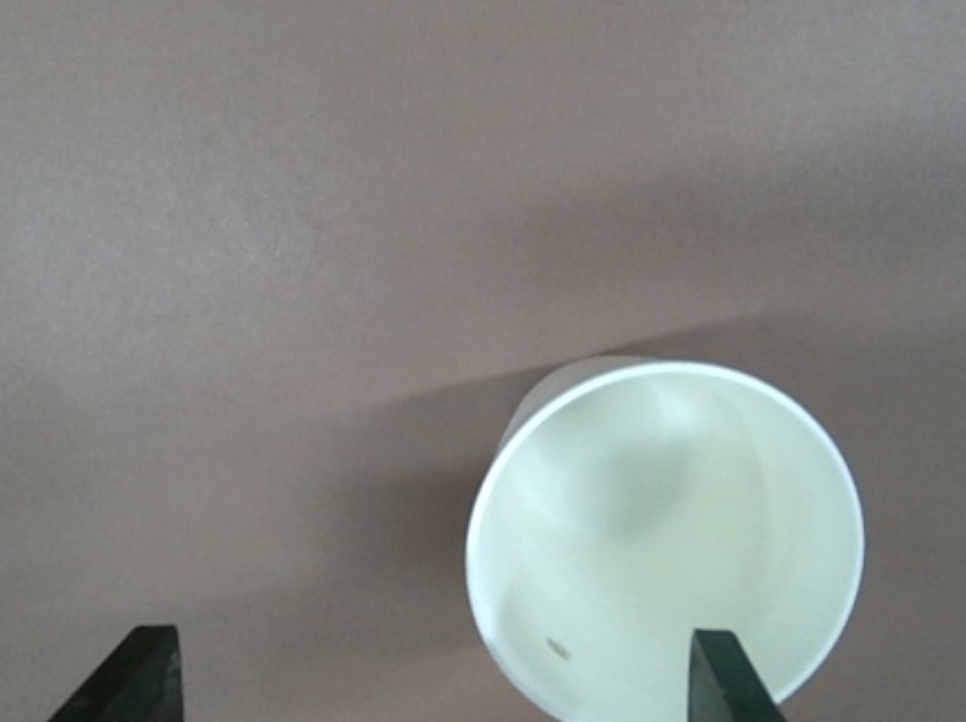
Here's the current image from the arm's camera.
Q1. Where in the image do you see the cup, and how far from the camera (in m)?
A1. (665, 553), 0.236 m

